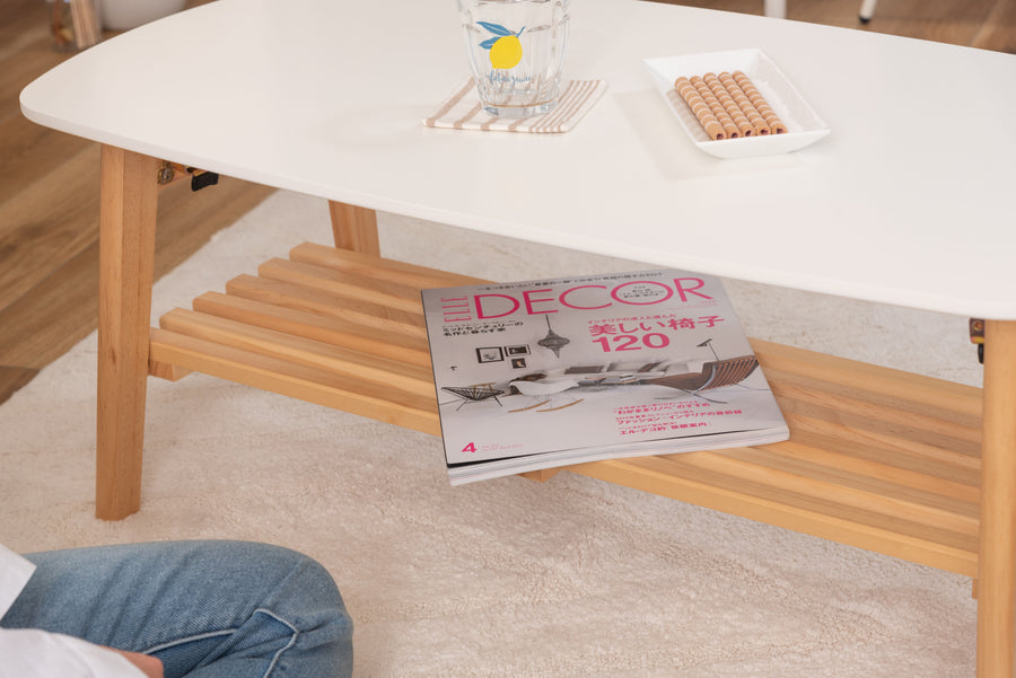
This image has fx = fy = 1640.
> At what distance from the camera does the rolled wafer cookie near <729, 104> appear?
Approximately 45.6 inches.
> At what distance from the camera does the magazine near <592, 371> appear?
Approximately 49.6 inches.
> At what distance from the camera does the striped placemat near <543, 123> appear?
Approximately 46.3 inches.
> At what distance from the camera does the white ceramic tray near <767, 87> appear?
Approximately 47.9 inches.
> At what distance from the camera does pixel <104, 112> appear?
Approximately 47.0 inches.
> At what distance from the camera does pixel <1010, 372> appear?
Approximately 40.4 inches.
